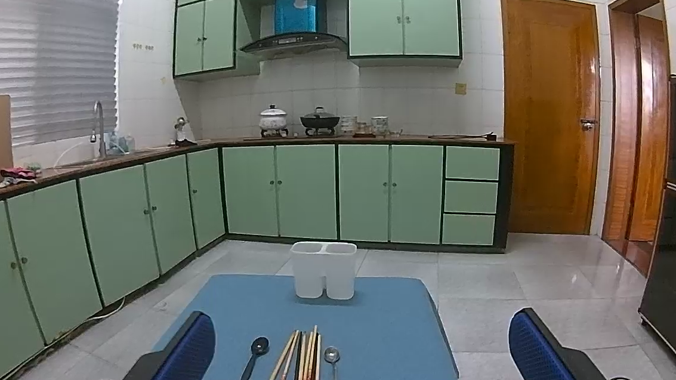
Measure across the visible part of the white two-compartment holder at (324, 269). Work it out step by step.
Real size ~ 15.0 cm
Edge pixels: (292, 270), (356, 271)
Size in pixels = sqrt((356 - 292)**2 + (271 - 270)**2) = 64 px
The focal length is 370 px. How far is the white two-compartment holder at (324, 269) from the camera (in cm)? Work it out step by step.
Depth = focal length * real size / size in pixels = 370 * 15.0 / 64 = 86.7 cm
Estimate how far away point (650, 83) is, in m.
2.230
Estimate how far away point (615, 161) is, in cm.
250.6
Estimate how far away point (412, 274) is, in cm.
221.3
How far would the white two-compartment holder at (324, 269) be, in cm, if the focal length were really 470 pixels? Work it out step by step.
Depth = focal length * real size / size in pixels = 470 * 15.0 / 64 = 110.2 cm
